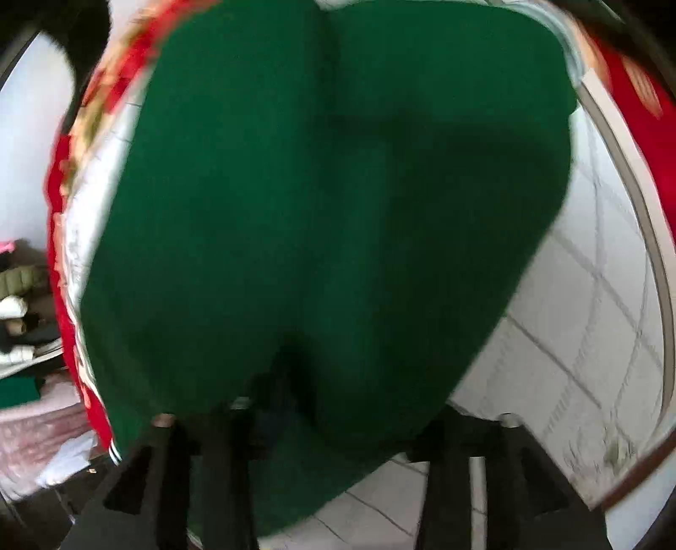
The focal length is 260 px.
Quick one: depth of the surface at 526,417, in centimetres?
Around 16.6 centimetres
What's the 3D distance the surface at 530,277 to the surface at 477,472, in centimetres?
Around 19.9 centimetres
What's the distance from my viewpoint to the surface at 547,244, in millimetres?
Around 149 millimetres
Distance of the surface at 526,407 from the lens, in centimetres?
Around 16.6 centimetres
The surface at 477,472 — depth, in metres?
Around 0.189 metres
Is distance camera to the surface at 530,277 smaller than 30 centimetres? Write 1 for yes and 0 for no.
1
